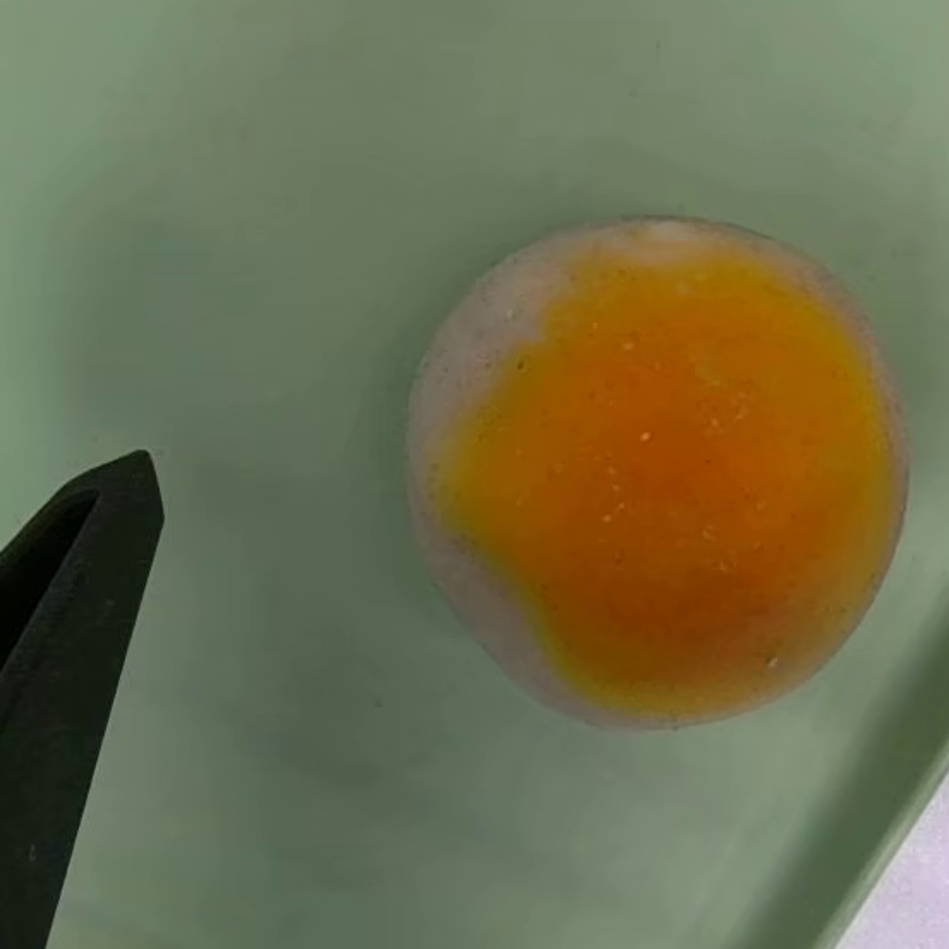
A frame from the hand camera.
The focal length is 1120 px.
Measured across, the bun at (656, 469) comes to 5.8 cm.
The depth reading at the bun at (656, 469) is 12.2 cm.
